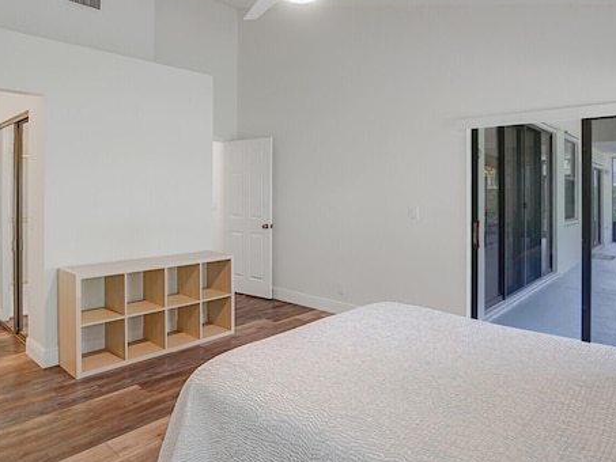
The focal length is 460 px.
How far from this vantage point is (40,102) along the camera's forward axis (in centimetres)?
334

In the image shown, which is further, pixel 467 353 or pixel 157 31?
pixel 157 31

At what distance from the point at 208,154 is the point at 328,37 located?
185cm

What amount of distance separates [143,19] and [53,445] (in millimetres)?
3747

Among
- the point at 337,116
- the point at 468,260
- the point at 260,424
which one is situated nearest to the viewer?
the point at 260,424

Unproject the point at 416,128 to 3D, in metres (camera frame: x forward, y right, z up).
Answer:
(4.26, 1.01, 0.97)

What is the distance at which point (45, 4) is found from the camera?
12.1ft

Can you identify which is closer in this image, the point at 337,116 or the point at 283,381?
the point at 283,381

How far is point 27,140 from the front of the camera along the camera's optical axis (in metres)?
3.75

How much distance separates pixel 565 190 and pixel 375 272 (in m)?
1.84

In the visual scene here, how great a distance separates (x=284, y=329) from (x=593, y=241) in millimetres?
2699

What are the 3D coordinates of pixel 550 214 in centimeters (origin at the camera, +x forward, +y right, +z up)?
(378, 198, 14)

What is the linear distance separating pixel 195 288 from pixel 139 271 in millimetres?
628

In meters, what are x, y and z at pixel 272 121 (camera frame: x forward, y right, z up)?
(5.48, -0.43, 1.34)

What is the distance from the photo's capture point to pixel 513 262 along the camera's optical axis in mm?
4132

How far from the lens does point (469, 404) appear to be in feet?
4.78

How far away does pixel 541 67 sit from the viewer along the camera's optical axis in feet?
11.6

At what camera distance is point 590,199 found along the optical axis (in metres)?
3.48

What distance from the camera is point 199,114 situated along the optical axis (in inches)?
169

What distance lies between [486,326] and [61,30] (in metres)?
4.01

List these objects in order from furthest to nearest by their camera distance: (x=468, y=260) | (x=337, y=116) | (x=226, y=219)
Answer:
(x=226, y=219), (x=337, y=116), (x=468, y=260)

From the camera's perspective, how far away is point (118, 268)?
11.5 feet

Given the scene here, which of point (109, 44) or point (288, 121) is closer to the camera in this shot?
point (109, 44)
